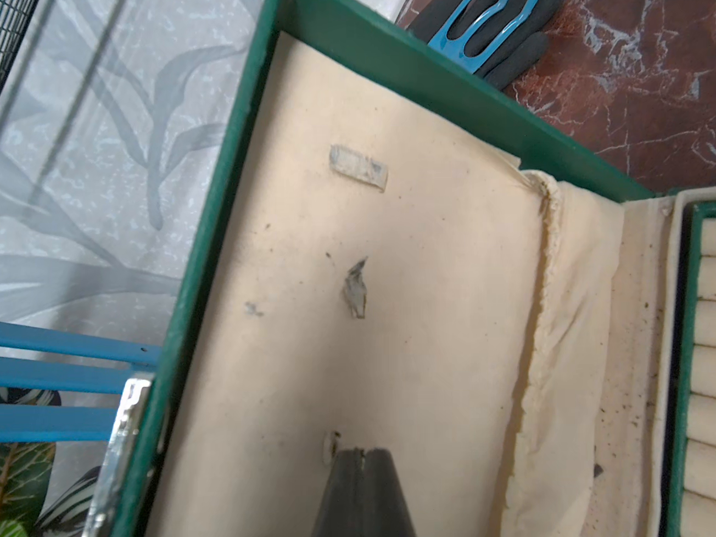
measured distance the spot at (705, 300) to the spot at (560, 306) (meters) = 0.05
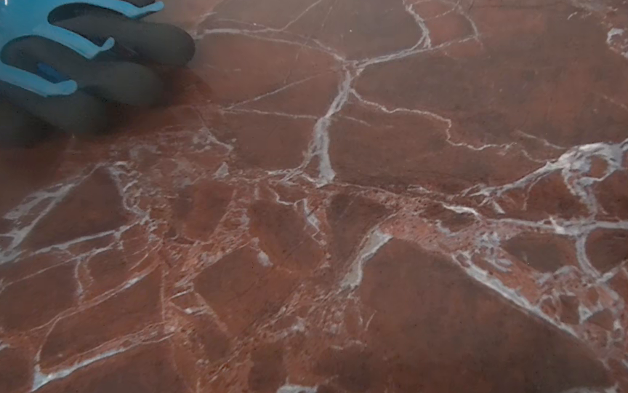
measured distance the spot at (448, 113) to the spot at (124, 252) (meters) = 0.16
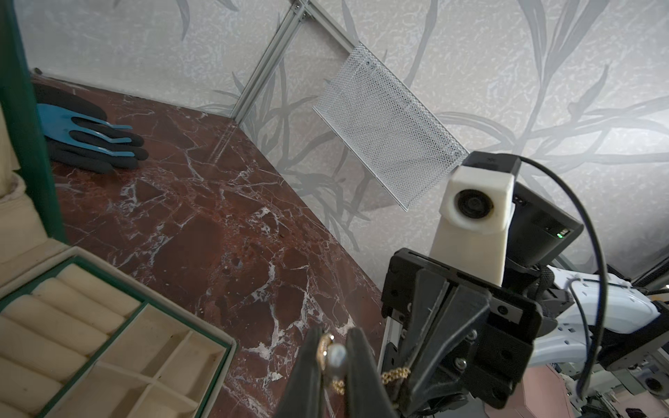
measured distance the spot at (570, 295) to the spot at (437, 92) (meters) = 0.51
